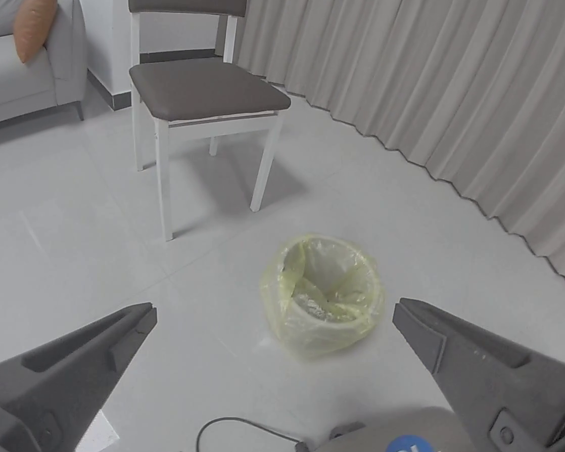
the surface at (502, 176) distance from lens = 1229 mm
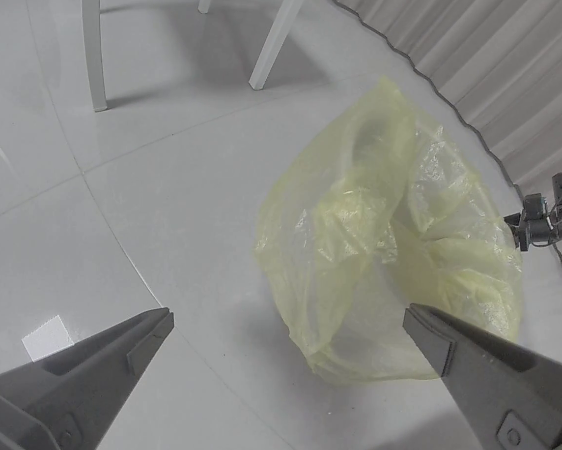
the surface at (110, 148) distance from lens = 340 mm
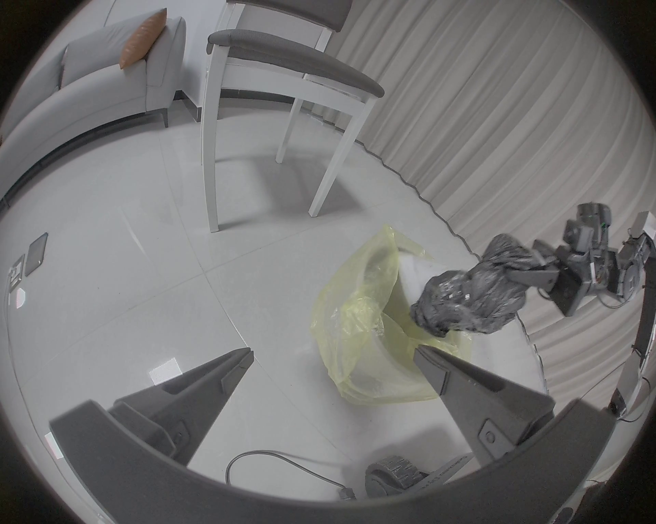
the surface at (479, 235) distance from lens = 1083 mm
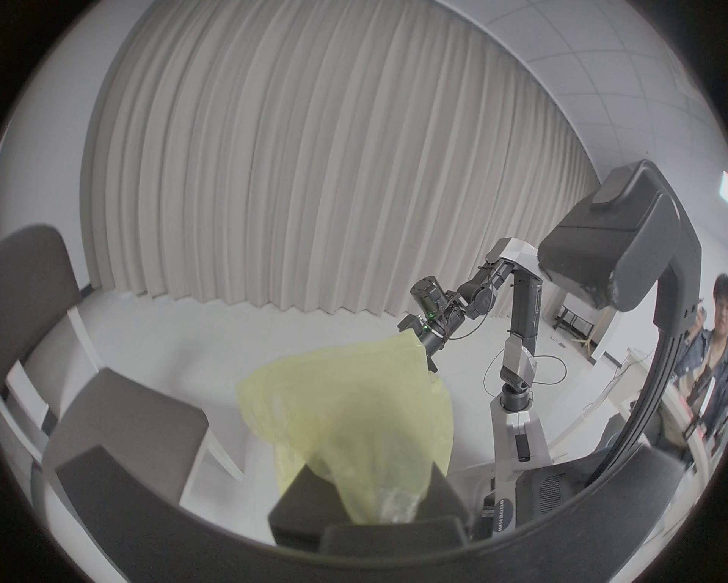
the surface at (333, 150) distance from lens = 1012 mm
